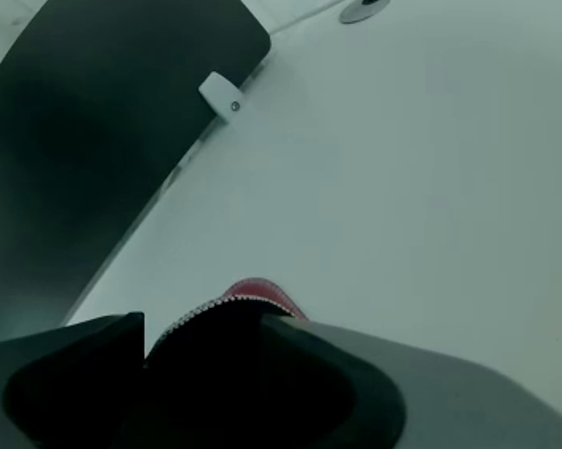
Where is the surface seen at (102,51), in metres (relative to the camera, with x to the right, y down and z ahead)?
(-0.158, -0.167, 0.148)

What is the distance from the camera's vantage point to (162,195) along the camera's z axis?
9.83 inches

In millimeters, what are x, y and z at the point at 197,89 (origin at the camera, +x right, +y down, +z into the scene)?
(-82, -146, 221)

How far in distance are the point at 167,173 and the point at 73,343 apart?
0.228 m

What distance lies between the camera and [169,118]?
217 millimetres

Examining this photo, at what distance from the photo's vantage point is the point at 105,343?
5.6cm

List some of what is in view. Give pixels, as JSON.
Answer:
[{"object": "round grommet", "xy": [367, 3]}]

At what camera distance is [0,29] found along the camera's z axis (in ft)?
0.418

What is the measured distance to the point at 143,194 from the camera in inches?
9.23

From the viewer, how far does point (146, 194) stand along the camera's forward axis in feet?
0.777

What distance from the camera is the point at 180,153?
0.240 metres

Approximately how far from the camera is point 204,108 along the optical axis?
23.5 centimetres
